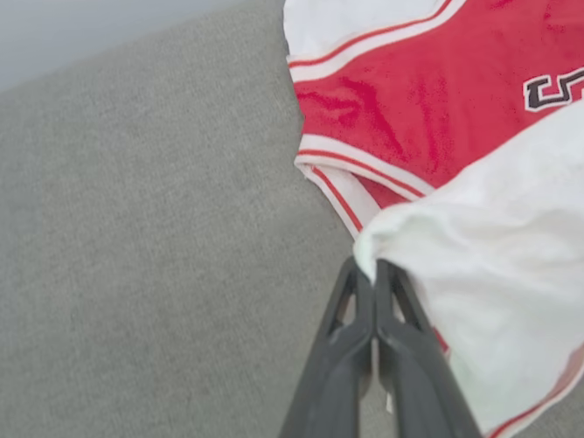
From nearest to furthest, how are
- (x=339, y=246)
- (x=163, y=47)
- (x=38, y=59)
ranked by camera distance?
(x=339, y=246) < (x=163, y=47) < (x=38, y=59)

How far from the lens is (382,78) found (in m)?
0.271

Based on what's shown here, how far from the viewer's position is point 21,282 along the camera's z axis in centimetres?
29.8

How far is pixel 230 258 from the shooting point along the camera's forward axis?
0.860 ft

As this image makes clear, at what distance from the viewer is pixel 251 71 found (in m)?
0.310

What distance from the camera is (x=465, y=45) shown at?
269 mm

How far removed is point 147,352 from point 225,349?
0.045 metres

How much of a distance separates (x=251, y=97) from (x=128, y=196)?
101mm

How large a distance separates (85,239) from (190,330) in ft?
0.310

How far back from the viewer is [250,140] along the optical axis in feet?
0.943

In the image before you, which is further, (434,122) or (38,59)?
(38,59)

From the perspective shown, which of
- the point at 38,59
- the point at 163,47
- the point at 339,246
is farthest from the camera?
the point at 38,59

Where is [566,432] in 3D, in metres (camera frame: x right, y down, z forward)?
(0.134, 0.107, 0.194)

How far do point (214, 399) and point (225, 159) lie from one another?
14.0cm

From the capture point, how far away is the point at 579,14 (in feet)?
0.843

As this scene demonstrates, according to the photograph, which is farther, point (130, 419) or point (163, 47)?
point (163, 47)

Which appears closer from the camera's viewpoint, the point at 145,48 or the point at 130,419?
the point at 130,419

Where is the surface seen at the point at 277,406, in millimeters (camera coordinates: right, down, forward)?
(-6, 96, 231)

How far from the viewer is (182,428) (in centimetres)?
24.1

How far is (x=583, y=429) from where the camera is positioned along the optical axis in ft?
0.631

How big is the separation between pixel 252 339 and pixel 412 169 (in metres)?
0.131

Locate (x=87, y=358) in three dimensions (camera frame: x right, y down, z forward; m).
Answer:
(-0.112, 0.078, 0.268)
